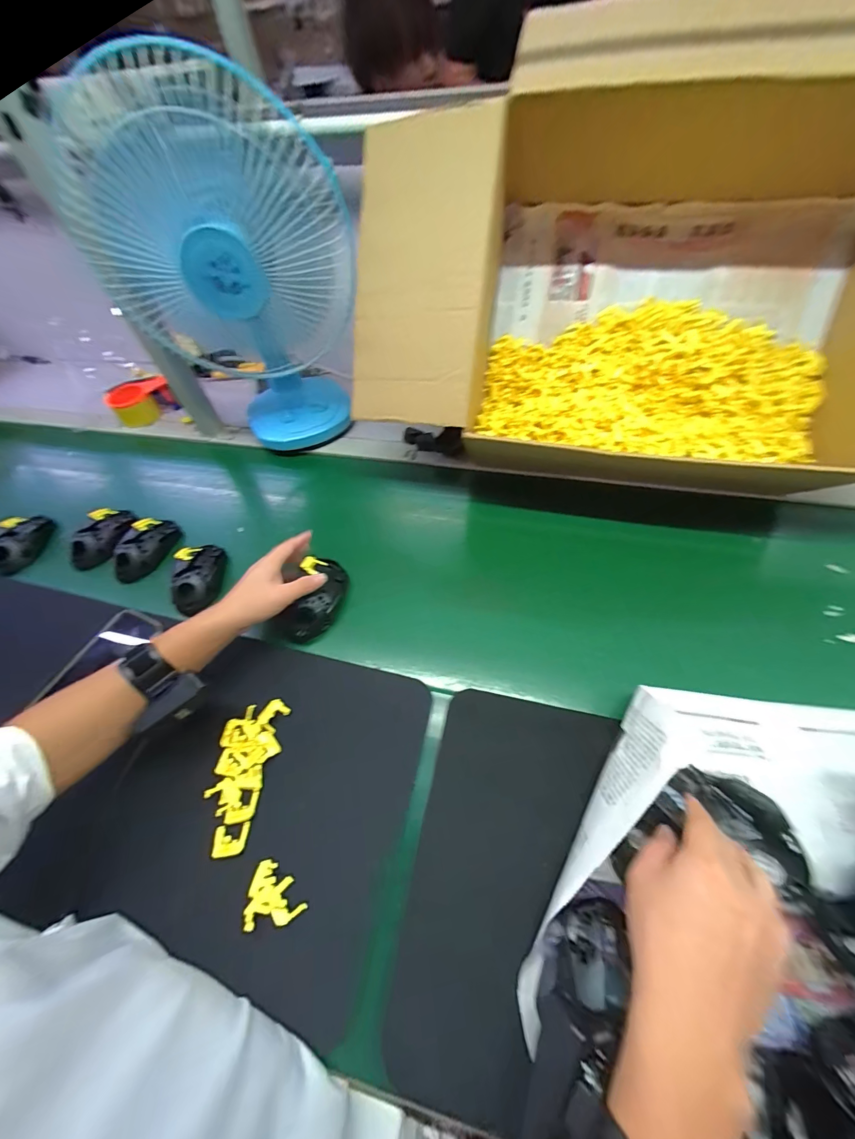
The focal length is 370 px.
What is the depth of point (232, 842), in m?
0.362
